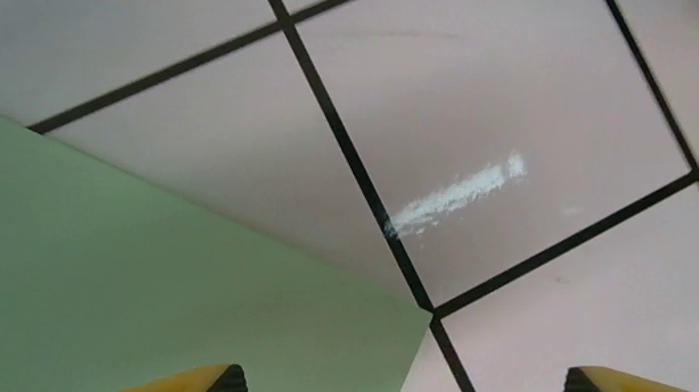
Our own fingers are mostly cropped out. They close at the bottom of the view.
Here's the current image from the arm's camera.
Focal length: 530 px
I need to line up with the green paper sheet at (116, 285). How far sideways, in millimeters? Roughly is fine. -> Left by 83 mm
Advance the TCP 76 mm along its approach direction: would it remain short of the green paper sheet? Write 1 for yes and 0 for no. -> 0
